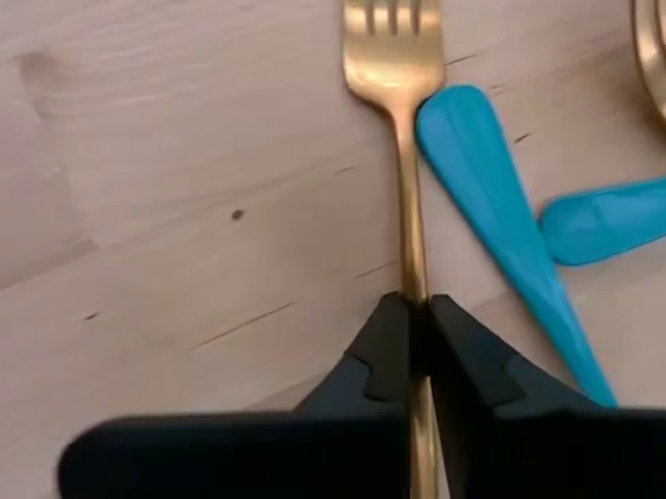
Question: What's the z-distance of the blue handle at (505,228) from the camera?
Answer: 10cm

Question: Point (600,282) and the blue handle at (505,228): distance?
Answer: 3cm

Question: how far away is point (600,282) from the camera in this shot
Answer: 10cm

